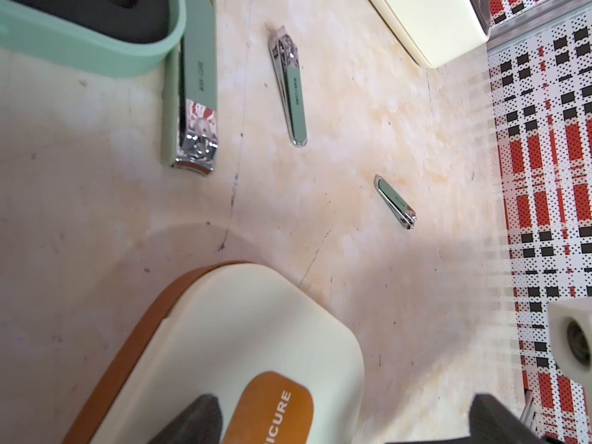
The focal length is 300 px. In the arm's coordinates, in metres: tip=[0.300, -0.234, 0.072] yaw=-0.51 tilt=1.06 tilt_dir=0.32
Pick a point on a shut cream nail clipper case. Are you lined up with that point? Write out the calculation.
Shut cream nail clipper case: pixel (234, 369)
Where the gripper would land if lowered vertically: (268, 392)
Offset right in the picture ≈ -0.015 m
Offset up in the picture ≈ 0.010 m
Picture right, in the arm's axes = (cos(yaw), sin(yaw)) = (cos(-0.51), sin(-0.51)) = (0.873, -0.488)
Picture up, in the arm's axes = (-sin(yaw), cos(yaw)) = (0.488, 0.873)
Move = offset right · picture right + offset up · picture up = -0.015 · (0.873, -0.488) + 0.010 · (0.488, 0.873) = (-0.008, 0.016) m
Target = tip + move = (0.300, -0.234) + (-0.008, 0.016) = (0.292, -0.218) m
Distance to move = √((-0.008)² + 0.016²) = 0.018 m
Lined up (within 0.02 m)? 0.018 < 0.02, so yes
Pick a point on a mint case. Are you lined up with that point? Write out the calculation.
Mint case: pixel (50, 22)
Where the gripper would land if lowered vertically: (268, 392)
Offset right in the picture ≈ -0.080 m
Offset up in the picture ≈ 0.101 m
Picture right, in the arm's axes = (cos(yaw), sin(yaw)) = (cos(-0.51), sin(-0.51)) = (0.873, -0.488)
Picture up, in the arm's axes = (-sin(yaw), cos(yaw)) = (0.488, 0.873)
Move = offset right · picture right + offset up · picture up = -0.080 · (0.873, -0.488) + 0.101 · (0.488, 0.873) = (-0.021, 0.127) m
Target = tip + move = (0.300, -0.234) + (-0.021, 0.127) = (0.279, -0.107) m
Distance to move = √((-0.021)² + 0.127²) = 0.129 m
Lined up (within 0.02 m)? 0.129 ≥ 0.02, so no
